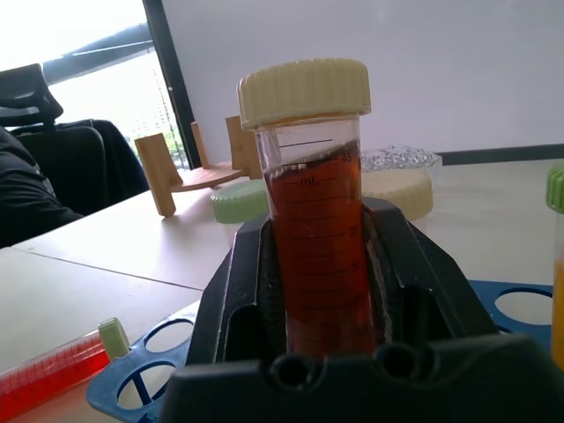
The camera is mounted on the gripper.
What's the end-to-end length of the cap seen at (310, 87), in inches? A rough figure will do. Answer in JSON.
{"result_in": 1}

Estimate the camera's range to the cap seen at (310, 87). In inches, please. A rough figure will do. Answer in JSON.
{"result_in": 3}

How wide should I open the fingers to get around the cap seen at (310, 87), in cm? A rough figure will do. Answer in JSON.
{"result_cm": 1}

